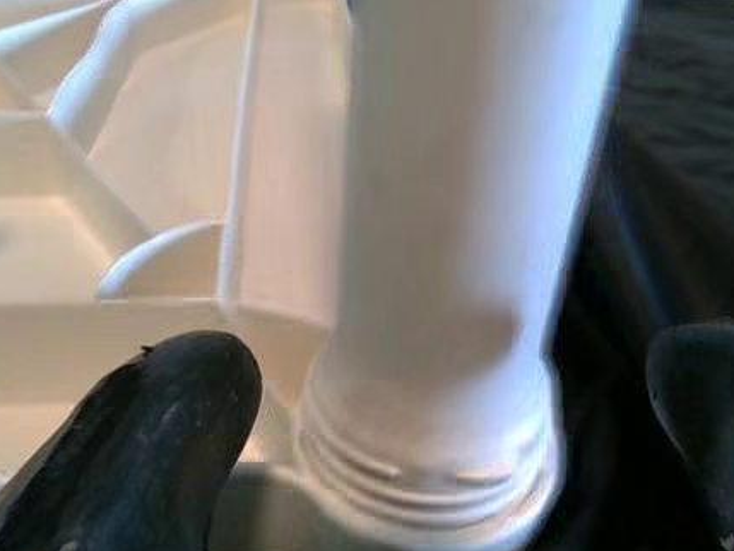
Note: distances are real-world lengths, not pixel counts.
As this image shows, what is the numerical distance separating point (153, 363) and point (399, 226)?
0.034 meters

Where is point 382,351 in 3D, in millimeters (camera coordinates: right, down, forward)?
(2, 11, 99)

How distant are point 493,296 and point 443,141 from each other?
2.2 centimetres

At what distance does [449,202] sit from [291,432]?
52 mm

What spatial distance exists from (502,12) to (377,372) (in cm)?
5.2

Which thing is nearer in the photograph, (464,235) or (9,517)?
(9,517)

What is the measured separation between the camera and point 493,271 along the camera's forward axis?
3.51 inches

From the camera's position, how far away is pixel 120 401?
7.2 cm

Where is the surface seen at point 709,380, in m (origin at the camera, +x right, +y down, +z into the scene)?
(0.044, 0.013, 0.085)

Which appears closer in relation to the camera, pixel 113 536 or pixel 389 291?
pixel 113 536

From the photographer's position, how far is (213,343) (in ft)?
0.301

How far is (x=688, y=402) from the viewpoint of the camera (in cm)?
8.9

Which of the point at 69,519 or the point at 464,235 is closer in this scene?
the point at 69,519

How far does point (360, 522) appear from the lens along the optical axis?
0.340 feet

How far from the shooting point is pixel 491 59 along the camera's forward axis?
77mm

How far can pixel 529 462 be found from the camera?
109 mm

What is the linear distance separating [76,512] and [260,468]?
52mm

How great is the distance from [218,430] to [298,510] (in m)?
0.034

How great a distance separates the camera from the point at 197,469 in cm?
7.8

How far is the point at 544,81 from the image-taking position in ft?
0.259

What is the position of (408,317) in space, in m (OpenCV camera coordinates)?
(0.006, 0.006, 0.094)
